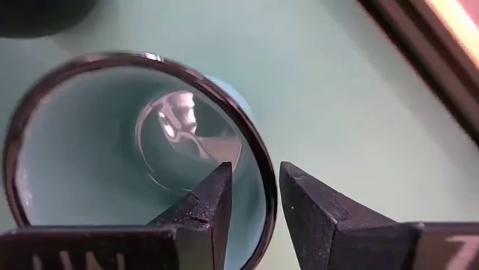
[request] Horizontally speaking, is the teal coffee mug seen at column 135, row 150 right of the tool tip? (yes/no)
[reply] no
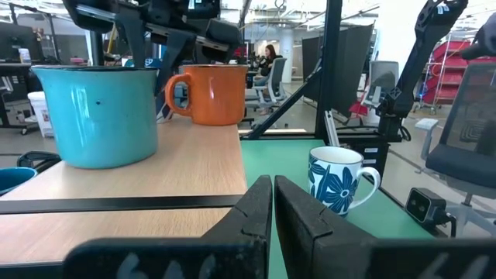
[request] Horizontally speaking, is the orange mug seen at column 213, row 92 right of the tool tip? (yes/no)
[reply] no
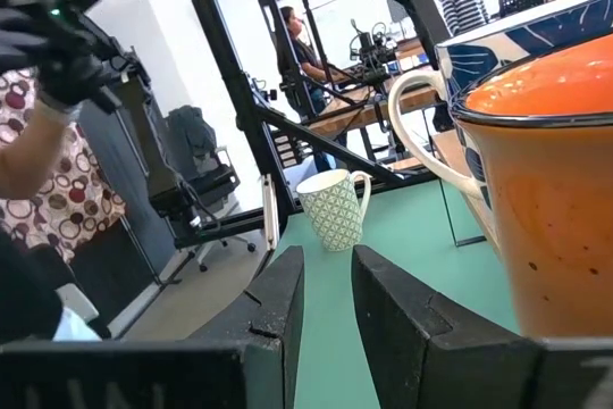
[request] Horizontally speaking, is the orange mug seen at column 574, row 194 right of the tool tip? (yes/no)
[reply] yes
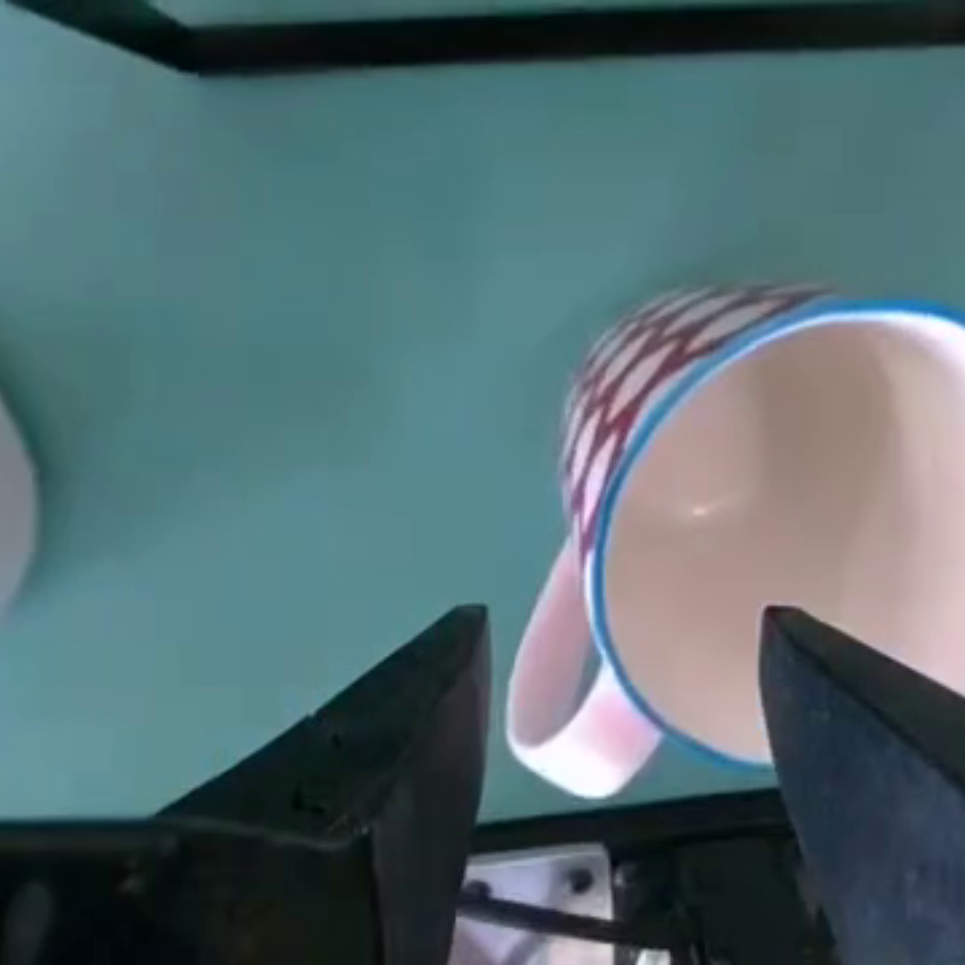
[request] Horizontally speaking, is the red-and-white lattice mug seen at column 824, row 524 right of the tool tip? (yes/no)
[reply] yes
